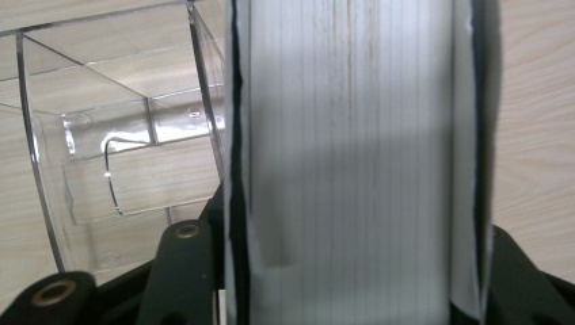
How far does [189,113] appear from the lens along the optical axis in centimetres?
25.4

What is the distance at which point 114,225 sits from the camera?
0.25 meters

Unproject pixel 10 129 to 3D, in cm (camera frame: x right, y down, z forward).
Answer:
(-23.2, -2.8, 24.4)

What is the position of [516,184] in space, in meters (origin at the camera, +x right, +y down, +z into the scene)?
(0.206, 0.020, 0.264)

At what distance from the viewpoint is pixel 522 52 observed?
0.26 m

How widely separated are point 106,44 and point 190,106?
105mm

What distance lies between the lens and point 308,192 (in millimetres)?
60

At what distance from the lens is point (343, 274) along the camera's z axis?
61 millimetres

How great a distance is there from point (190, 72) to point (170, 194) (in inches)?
4.21

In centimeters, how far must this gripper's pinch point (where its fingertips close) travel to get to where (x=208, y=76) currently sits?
6.8

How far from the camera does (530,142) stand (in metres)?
0.26

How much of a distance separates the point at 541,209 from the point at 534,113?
88 mm

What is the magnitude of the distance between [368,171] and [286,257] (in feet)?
0.08

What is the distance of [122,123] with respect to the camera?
0.823 feet

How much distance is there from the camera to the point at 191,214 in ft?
0.83

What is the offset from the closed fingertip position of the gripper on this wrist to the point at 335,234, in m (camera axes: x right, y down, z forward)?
(0.000, 0.007, -0.053)

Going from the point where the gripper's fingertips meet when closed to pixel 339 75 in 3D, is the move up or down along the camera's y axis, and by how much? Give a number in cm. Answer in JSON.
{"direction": "up", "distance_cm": 2.5}

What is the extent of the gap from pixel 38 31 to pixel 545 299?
194 millimetres

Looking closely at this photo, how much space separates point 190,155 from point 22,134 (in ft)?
0.46

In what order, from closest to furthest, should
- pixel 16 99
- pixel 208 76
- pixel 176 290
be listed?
1. pixel 176 290
2. pixel 208 76
3. pixel 16 99

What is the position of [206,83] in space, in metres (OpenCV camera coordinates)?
(-0.036, -0.035, 0.129)

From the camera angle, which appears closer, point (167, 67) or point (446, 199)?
point (446, 199)

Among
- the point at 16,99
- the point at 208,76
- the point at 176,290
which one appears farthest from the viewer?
the point at 16,99

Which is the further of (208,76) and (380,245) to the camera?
(208,76)

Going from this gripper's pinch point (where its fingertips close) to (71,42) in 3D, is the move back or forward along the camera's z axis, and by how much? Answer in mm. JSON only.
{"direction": "forward", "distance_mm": 29}

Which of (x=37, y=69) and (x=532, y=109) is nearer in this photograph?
(x=37, y=69)

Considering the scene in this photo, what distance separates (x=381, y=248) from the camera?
0.06 m
